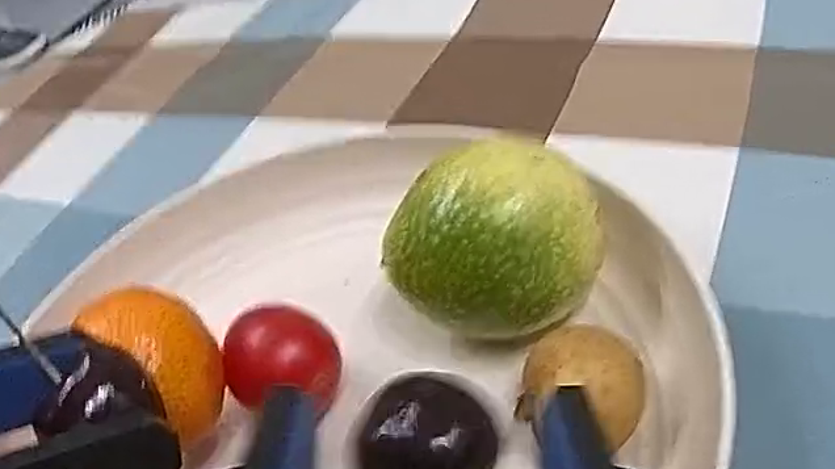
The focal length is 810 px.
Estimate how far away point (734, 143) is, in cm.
31.1
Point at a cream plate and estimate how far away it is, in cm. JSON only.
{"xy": [289, 227], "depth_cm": 31.6}
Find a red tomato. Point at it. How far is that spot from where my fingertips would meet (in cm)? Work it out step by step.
Where the fingertips would meet: pixel (432, 438), depth ~ 12.9 cm
Red tomato: pixel (273, 347), depth ~ 23.6 cm
Ahead = object depth - fingertip depth = 23.6 - 12.9 = 10.7 cm
Right of the fingertips ~ -4.7 cm
Down from the fingertips ~ 0.3 cm
Total distance = sqrt(ahead**2 + right**2 + down**2) = sqrt(10.7**2 + (-4.7)**2 + 0.3**2) = 11.7 cm
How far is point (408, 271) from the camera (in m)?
0.243
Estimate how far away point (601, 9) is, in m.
0.419
